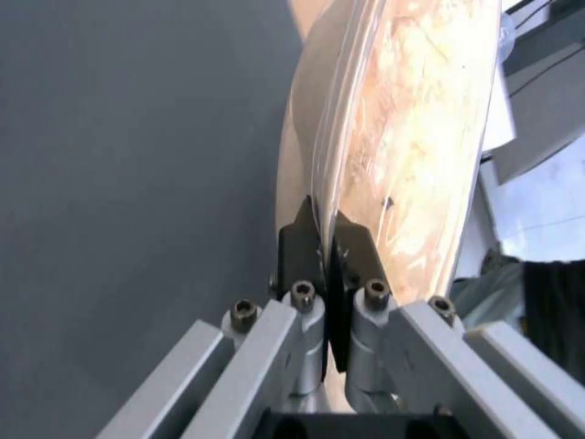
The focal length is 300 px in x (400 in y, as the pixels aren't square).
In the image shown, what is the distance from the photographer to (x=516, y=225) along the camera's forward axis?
2.321m

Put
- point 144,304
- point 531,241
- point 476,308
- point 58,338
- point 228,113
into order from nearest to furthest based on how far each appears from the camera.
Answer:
point 58,338 < point 144,304 < point 228,113 < point 476,308 < point 531,241

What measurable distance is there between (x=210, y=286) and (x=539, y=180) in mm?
2803

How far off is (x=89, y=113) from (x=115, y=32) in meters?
0.038

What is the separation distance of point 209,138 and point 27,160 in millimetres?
89

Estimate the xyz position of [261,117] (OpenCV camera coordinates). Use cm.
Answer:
(-2.3, -6.0, 22.8)

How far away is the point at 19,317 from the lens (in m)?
0.101

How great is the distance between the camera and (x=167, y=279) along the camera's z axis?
144 mm

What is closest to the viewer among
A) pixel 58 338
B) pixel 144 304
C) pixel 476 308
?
pixel 58 338

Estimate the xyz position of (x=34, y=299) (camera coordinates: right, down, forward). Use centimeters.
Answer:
(-9.1, 2.1, 10.4)

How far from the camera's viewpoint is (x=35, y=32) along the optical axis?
11.9 cm

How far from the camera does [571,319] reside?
0.918 metres

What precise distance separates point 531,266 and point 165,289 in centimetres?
134.4

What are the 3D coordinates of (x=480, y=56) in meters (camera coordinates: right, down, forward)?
(0.116, -0.076, 0.180)

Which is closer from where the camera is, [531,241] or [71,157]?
[71,157]

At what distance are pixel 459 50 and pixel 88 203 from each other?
0.680ft

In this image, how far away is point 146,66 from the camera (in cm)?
15.7

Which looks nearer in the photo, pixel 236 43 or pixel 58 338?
pixel 58 338

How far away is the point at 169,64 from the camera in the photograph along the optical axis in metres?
0.169

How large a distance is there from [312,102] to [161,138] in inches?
3.15

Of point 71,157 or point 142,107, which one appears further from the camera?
point 142,107

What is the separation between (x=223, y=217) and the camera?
180 mm

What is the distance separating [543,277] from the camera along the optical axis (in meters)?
1.028
